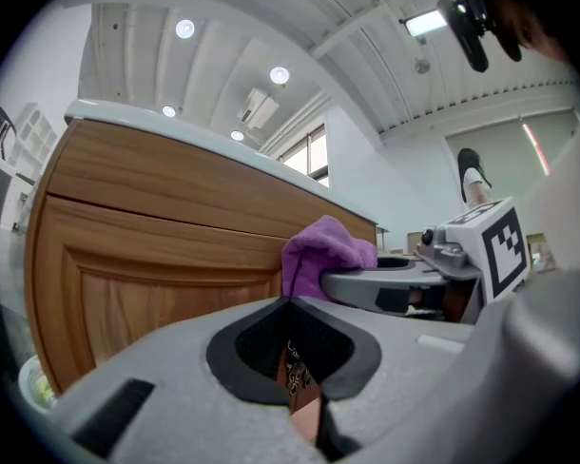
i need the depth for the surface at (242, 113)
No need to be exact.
404 centimetres

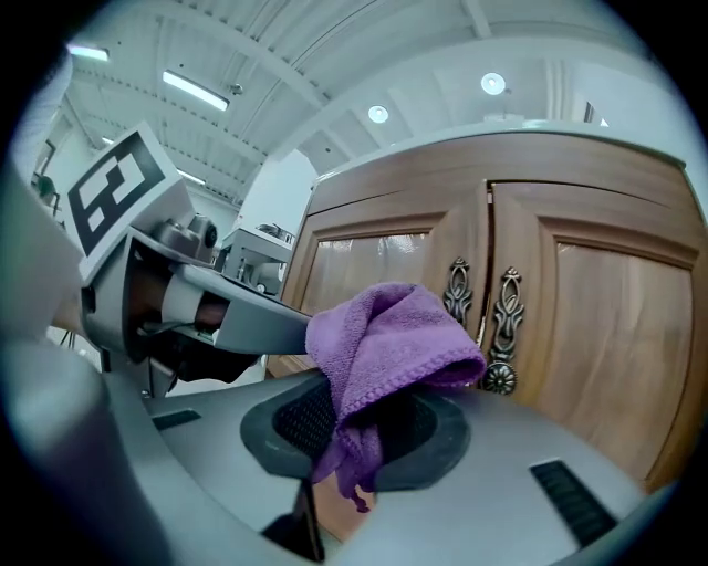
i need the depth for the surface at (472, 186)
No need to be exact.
12 centimetres

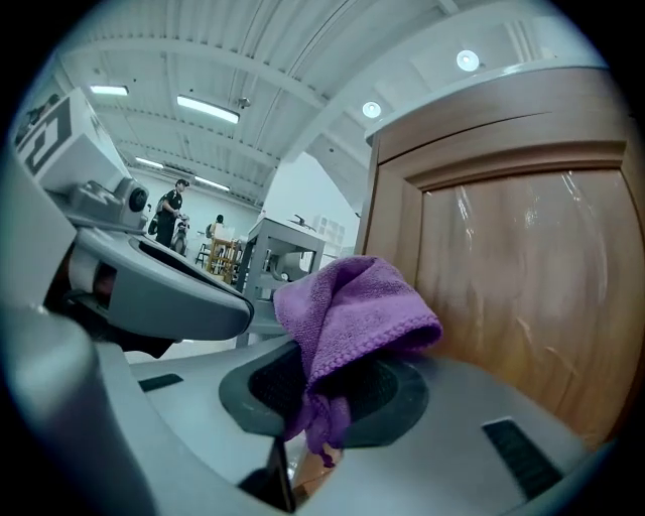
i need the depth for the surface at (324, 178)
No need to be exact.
412 centimetres

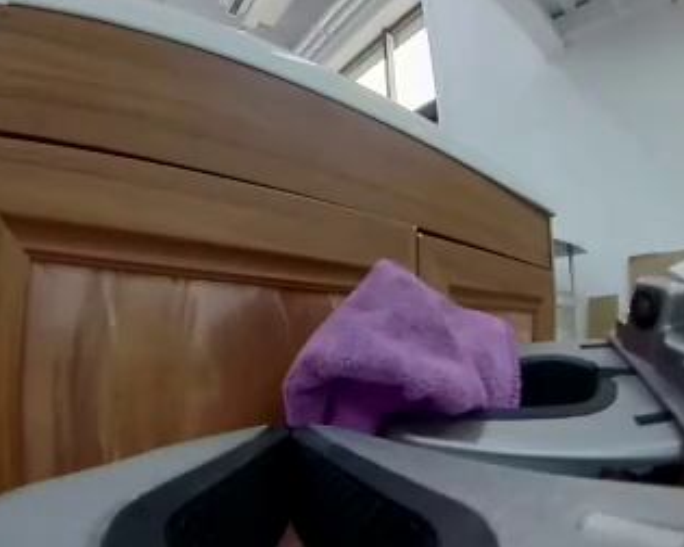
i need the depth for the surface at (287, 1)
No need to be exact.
428 centimetres

